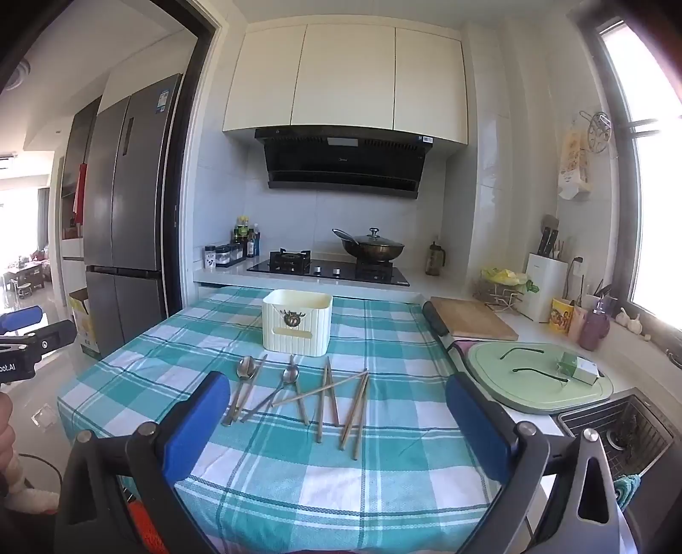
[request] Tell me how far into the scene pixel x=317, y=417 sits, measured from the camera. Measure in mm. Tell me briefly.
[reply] Somewhere near 418 mm.
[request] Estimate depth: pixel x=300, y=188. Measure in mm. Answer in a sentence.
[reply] I'd say 1500 mm.
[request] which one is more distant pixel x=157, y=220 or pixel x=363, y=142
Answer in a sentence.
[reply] That's pixel x=363, y=142.
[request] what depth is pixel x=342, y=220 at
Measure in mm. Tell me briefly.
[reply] 1536 mm or so.
